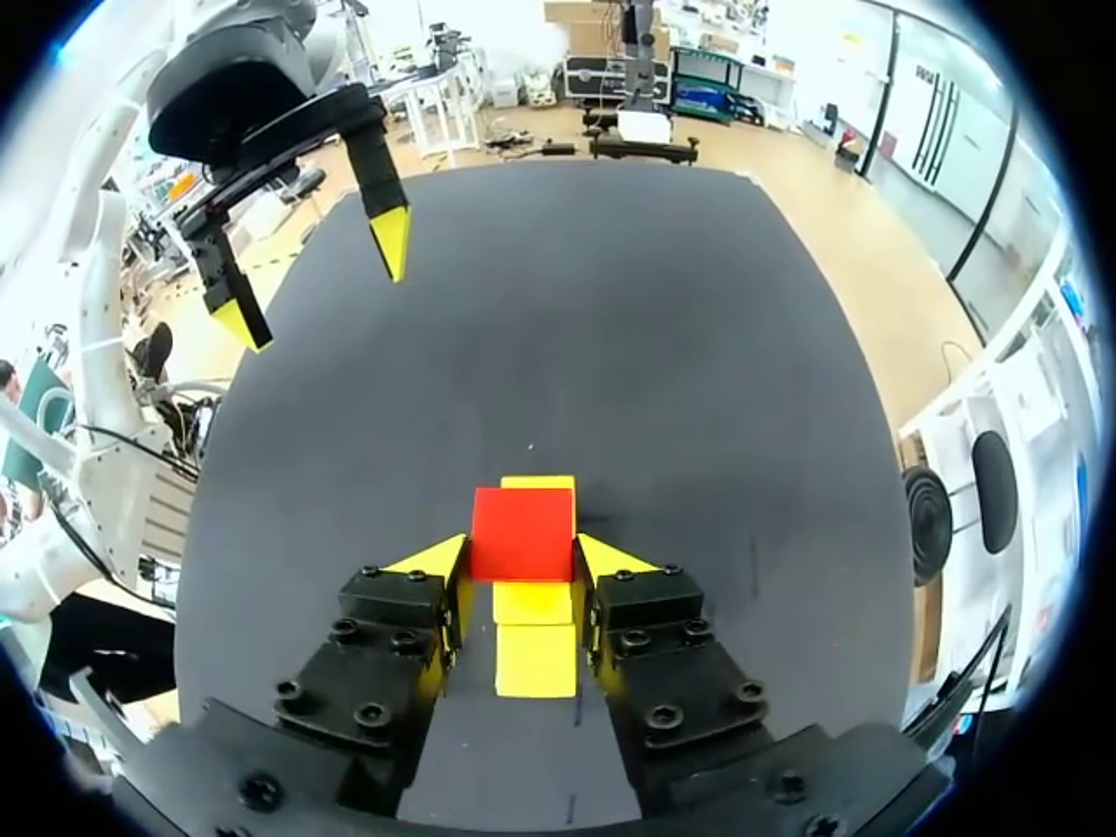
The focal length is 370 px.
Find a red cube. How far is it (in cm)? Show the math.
Pixel: (525, 532)
Opposite edges: (473, 535), (574, 535)
Size in the image = 574 - 473 = 101 px
Actual size ≈ 3.2 cm
Depth = focal length × actual size / size in the image = 370 × 3.2 / 101 = 11.7 cm
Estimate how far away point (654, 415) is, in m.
0.254
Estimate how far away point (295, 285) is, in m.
0.378
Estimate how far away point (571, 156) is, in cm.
200.7
